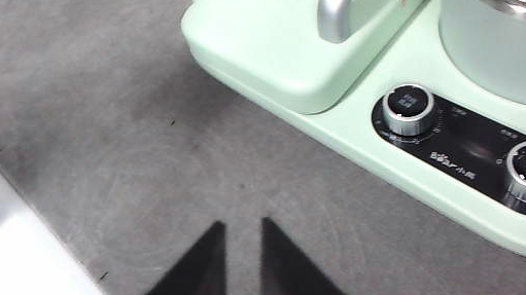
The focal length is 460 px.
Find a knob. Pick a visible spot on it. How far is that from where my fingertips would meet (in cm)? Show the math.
Where the fingertips would meet: pixel (244, 236), depth ≈ 12.3 cm
Knob: pixel (410, 115), depth ≈ 31.6 cm
Ahead = object depth − fingertip depth = 31.6 − 12.3 = 19.3 cm
Right of the fingertips ≈ 11.4 cm
Down from the fingertips ≈ -3.6 cm
Straight-line distance = √(ahead² + right² + down²) = √(19.3² + 11.4² + (-3.6)²) = 22.7 cm
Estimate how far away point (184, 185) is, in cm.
43.0
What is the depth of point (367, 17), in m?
0.35
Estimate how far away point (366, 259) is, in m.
0.34
